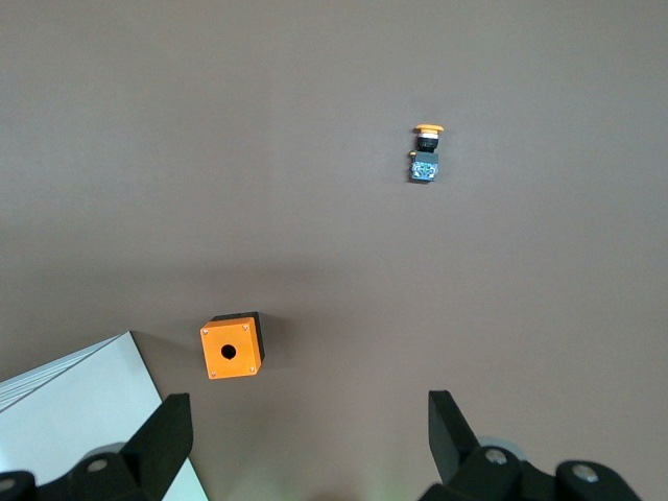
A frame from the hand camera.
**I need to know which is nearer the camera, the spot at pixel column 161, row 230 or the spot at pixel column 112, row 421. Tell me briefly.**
The spot at pixel column 112, row 421.

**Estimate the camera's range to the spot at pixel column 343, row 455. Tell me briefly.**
26.1 in from the camera.

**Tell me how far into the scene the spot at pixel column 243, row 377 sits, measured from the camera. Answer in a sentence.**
Its depth is about 25.5 in.

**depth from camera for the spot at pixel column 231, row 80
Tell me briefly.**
23.1 in.

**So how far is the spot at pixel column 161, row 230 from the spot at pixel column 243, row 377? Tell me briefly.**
Around 10.5 in, point to point.

